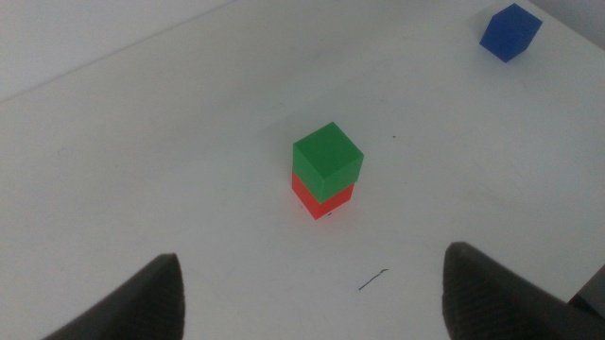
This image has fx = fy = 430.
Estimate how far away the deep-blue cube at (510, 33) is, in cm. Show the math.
True size ≈ 6.1 cm
Edges: (491, 20), (528, 45)
Apparent size = √((528 − 491)² + (45 − 20)²) = 45 px
Distance from the camera = focal length × true size ÷ apparent size = 430 × 6.1 ÷ 45 = 58.3 cm
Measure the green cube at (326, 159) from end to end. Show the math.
True size ≈ 6.6 cm
Edges: (308, 136), (347, 186)
Apparent size = √((347 − 308)² + (186 − 136)²) = 63 px
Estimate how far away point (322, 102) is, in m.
0.570
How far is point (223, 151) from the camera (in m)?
0.528
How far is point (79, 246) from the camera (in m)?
0.462
